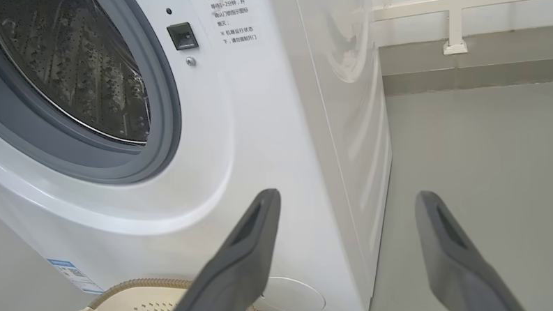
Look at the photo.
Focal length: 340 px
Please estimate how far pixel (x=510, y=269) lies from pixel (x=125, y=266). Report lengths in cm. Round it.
Close to 60 centimetres.
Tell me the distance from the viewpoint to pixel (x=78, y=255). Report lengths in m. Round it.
Its depth is about 0.62 metres.
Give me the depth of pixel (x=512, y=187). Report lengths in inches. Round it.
It's roughly 22 inches from the lens.
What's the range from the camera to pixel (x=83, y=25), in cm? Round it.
Maybe 64 centimetres.
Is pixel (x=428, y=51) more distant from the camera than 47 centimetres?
Yes.
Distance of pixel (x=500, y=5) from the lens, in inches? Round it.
Depth: 34 inches.
